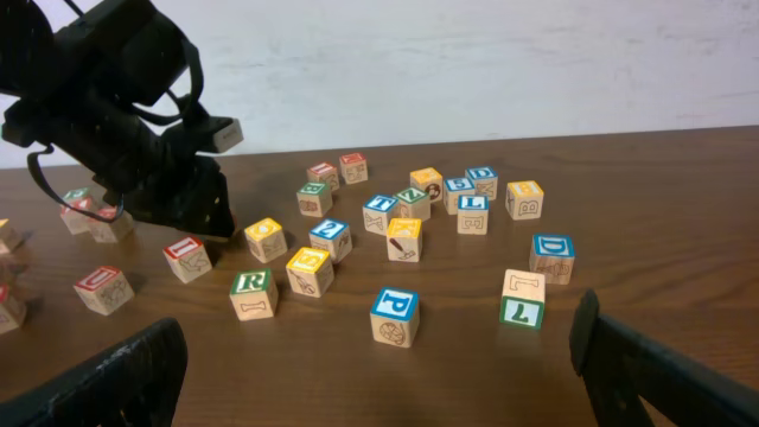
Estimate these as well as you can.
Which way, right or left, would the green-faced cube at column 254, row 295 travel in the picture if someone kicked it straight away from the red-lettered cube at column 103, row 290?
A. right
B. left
A

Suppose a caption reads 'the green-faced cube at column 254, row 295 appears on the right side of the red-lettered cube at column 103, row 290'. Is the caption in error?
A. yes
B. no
B

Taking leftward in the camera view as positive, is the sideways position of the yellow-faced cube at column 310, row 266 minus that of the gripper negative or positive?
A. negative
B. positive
B

